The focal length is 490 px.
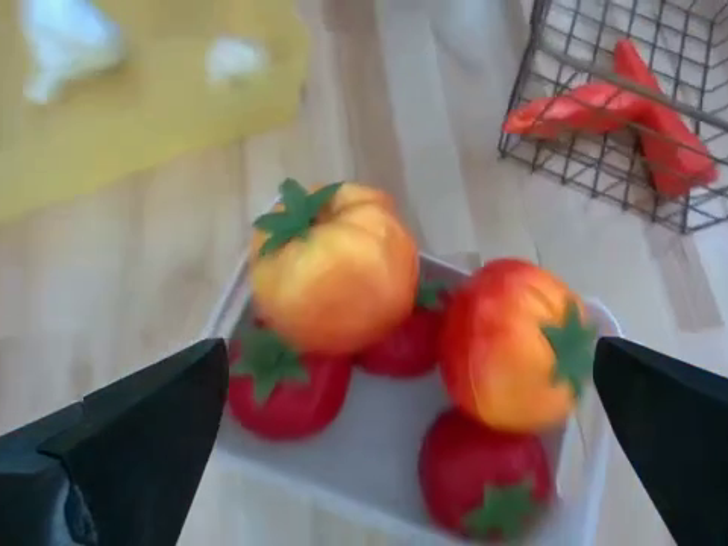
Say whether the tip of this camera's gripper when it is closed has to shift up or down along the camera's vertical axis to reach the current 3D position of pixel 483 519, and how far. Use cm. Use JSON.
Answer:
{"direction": "down", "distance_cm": 9.6}

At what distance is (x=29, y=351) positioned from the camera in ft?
0.925

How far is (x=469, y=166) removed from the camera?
36.7cm

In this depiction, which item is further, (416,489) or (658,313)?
(658,313)

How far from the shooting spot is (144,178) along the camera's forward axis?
1.072 feet

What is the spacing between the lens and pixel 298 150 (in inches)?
13.76

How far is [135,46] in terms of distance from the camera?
14.12 inches

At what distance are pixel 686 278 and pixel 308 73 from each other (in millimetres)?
322

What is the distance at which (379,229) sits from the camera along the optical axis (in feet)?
0.664

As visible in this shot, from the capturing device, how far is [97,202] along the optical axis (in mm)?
317

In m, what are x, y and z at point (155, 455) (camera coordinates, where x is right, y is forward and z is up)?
(-0.033, 0.078, -0.029)

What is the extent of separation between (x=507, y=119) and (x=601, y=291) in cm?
14.0

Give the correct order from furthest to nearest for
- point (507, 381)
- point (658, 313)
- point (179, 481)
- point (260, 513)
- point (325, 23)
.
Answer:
point (325, 23), point (658, 313), point (260, 513), point (507, 381), point (179, 481)

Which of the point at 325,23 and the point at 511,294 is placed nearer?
the point at 511,294

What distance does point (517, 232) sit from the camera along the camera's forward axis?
354 millimetres

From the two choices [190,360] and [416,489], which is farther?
[416,489]

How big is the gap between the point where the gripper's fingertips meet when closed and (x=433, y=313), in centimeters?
14.9

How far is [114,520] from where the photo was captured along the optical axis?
2.68 inches

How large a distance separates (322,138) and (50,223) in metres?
0.186

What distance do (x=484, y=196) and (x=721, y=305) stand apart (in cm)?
19.3

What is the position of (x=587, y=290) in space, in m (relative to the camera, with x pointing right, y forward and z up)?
(0.159, 0.347, -0.012)

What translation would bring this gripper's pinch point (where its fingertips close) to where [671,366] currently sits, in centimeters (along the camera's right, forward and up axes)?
(4.5, -2.2, 0.3)

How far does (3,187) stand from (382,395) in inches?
10.66

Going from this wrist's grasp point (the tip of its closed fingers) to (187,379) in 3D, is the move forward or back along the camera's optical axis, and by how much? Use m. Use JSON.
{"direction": "back", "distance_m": 0.022}

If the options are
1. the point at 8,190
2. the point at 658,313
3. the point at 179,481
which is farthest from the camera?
the point at 658,313

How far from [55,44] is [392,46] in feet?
0.774

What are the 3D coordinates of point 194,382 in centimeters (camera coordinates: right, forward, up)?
(-3.1, 9.0, -2.0)
